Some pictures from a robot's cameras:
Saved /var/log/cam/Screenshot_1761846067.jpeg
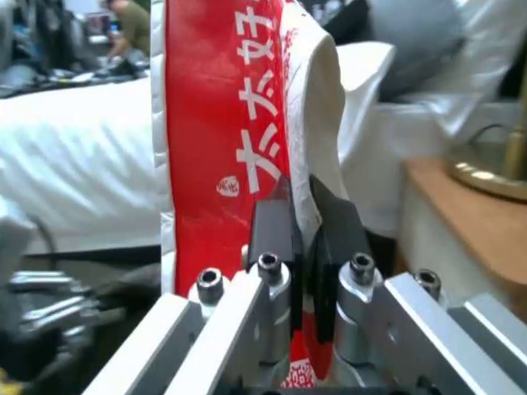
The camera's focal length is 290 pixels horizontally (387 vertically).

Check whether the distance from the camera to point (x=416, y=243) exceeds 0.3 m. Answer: Yes.
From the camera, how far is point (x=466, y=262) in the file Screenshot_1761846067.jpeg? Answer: Roughly 0.440 m.
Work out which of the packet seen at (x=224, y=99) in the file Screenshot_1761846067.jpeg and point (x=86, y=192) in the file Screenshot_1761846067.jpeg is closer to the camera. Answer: The packet seen at (x=224, y=99) in the file Screenshot_1761846067.jpeg.
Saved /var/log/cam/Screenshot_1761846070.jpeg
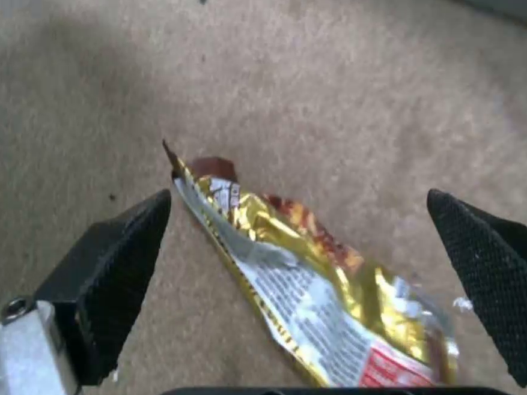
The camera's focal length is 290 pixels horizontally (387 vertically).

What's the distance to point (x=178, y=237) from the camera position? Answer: Roughly 0.237 m.
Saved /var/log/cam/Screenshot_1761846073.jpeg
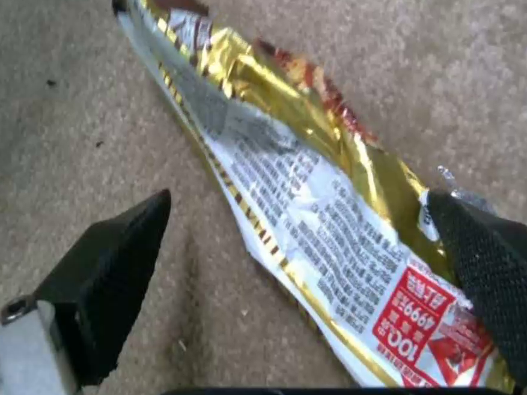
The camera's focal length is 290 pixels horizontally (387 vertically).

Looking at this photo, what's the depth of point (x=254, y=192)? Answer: Roughly 0.131 m.
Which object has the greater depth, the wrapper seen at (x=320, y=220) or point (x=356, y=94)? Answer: Point (x=356, y=94).
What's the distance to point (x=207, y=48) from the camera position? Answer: Roughly 0.127 m.
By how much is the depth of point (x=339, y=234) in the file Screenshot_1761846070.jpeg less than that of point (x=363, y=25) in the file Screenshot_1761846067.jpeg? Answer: 0.419 m.
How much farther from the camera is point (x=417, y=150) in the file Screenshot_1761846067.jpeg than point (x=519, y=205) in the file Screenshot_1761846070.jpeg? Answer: 0.473 m.
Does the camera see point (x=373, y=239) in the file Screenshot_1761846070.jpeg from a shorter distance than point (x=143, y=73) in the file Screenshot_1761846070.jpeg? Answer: Yes.
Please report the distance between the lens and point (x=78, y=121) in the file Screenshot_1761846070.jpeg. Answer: Roughly 0.292 m.
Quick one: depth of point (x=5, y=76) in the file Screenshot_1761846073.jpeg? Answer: Roughly 0.201 m.
